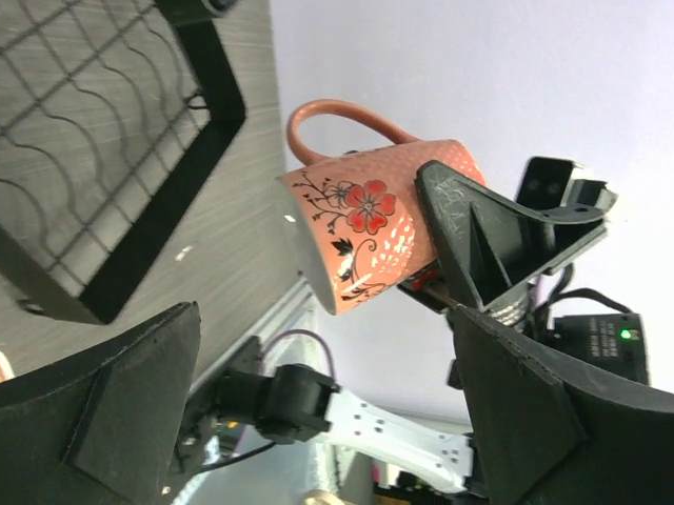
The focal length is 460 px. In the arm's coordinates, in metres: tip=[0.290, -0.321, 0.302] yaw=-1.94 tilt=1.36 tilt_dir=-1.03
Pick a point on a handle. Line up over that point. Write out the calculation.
Handle: at (347, 107)
Spot straight below the gripper: left of the image
Offset right in the image ≈ 0.114 m
Offset up in the image ≈ 0.105 m
Image right, in the arm's axes = (cos(yaw), sin(yaw)) = (cos(-1.94), sin(-1.94)) = (-0.361, -0.933)
Image up, in the arm's axes = (-sin(yaw), cos(yaw)) = (0.933, -0.361)
Move = offset right · image right + offset up · image up = 0.114 · (-0.361, -0.933) + 0.105 · (0.933, -0.361) = (0.057, -0.144) m
New position = tip + move = (0.290, -0.321) + (0.057, -0.144) = (0.347, -0.465) m
Distance to move = √(0.057² + (-0.144)²) = 0.155 m
Already lined up (within 0.02 m)? 0.155 ≥ 0.02, so no
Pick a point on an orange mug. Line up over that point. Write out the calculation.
Orange mug: at (361, 239)
Spot straight below the gripper: left of the image
Offset right in the image ≈ 0.069 m
Offset up in the image ≈ 0.026 m
Image right, in the arm's axes = (cos(yaw), sin(yaw)) = (cos(-1.94), sin(-1.94)) = (-0.361, -0.933)
Image up, in the arm's axes = (-sin(yaw), cos(yaw)) = (0.933, -0.361)
Move = offset right · image right + offset up · image up = 0.069 · (-0.361, -0.933) + 0.026 · (0.933, -0.361) = (-0.001, -0.074) m
New position = tip + move = (0.290, -0.321) + (-0.001, -0.074) = (0.289, -0.395) m
Distance to move = √((-0.001)² + (-0.074)²) = 0.074 m
Already lined up (within 0.02 m)? 0.074 ≥ 0.02, so no
